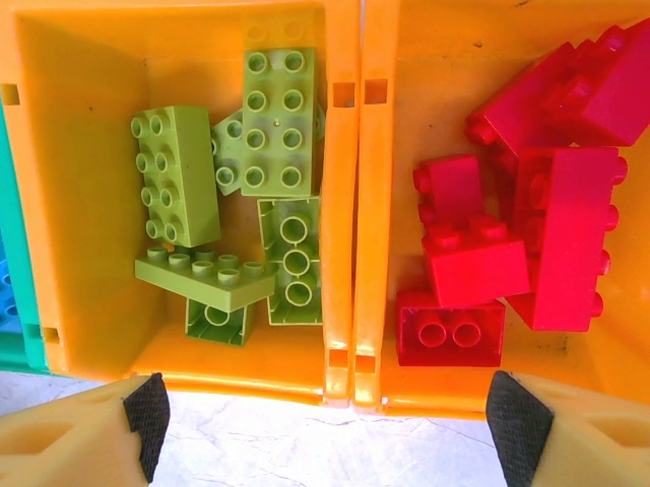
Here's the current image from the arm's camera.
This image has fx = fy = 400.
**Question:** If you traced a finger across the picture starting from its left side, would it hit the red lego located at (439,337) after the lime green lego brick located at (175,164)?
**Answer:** yes

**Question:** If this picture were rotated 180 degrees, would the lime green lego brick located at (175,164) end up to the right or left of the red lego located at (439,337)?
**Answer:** right

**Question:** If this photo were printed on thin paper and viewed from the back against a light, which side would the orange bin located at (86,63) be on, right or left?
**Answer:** right

